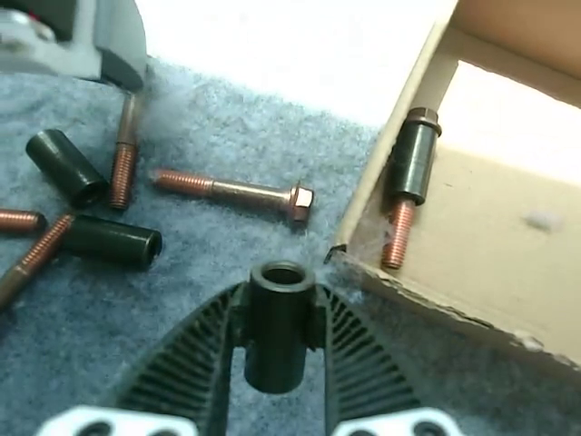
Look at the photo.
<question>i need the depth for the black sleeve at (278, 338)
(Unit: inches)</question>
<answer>The black sleeve at (278, 338) sits about 4.6 inches away.</answer>
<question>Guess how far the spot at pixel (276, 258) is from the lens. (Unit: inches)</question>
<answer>That's 7.3 inches.</answer>
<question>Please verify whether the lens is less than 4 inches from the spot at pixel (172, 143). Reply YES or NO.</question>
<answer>NO</answer>
